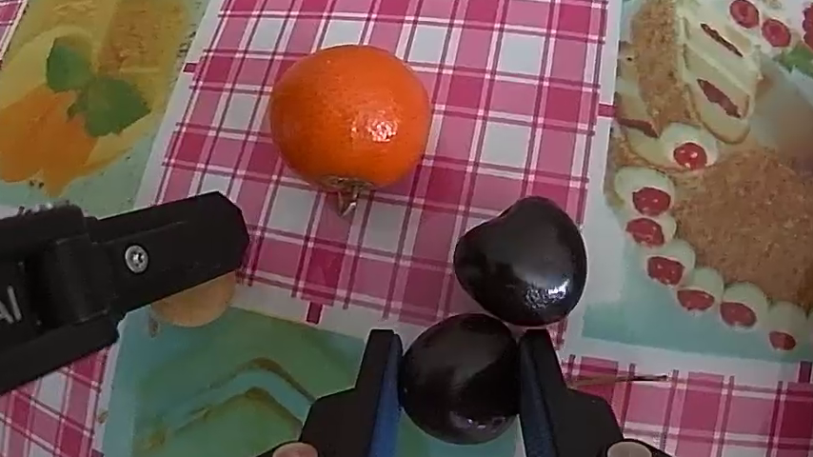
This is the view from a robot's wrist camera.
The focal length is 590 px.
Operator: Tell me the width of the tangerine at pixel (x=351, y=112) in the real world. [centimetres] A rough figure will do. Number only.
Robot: 3
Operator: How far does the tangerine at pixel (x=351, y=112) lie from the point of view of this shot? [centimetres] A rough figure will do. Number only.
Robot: 12
